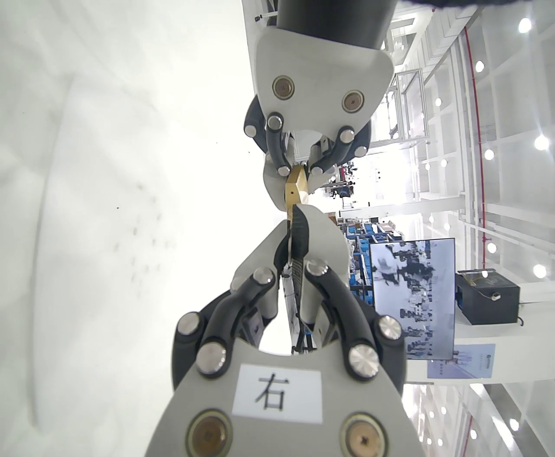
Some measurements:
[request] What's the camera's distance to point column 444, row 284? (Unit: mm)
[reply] 2001 mm
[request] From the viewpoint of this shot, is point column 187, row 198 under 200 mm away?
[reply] No
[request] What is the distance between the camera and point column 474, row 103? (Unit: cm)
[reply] 517.1 cm
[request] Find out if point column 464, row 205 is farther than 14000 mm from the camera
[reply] No
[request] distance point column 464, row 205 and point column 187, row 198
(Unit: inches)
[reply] 312.8 in
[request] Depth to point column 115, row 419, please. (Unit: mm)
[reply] 169 mm
